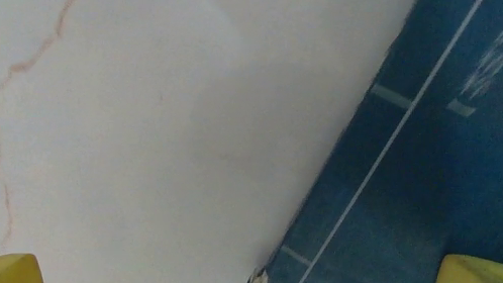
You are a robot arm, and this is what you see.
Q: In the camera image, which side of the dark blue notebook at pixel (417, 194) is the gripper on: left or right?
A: left
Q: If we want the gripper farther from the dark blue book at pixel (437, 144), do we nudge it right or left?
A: left
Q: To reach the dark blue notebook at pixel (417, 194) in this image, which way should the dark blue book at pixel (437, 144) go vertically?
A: down
